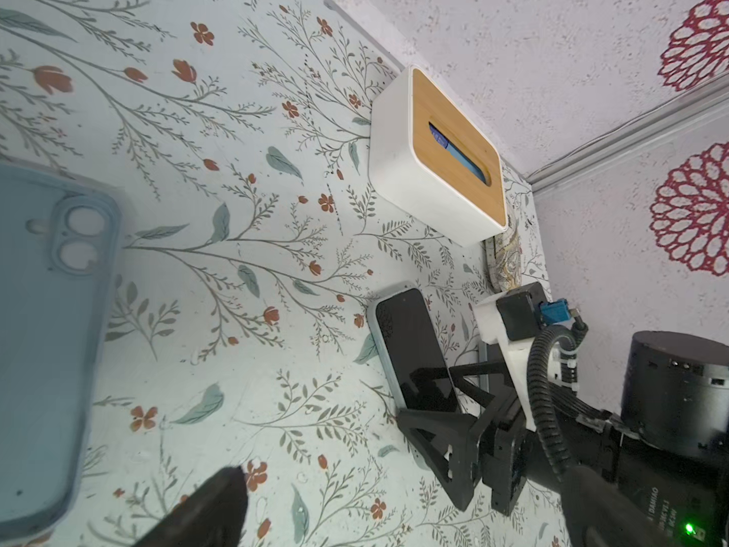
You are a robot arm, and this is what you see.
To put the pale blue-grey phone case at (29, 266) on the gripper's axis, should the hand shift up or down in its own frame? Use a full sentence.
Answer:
In the gripper frame, the vertical direction toward the pale blue-grey phone case at (29, 266) is up.
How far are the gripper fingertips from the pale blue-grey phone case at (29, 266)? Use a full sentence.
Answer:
From the end effector fingertips to the pale blue-grey phone case at (29, 266) it is 7.7in.
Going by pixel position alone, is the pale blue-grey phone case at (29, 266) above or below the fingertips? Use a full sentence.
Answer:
The pale blue-grey phone case at (29, 266) appears above the fingertips in the camera image.
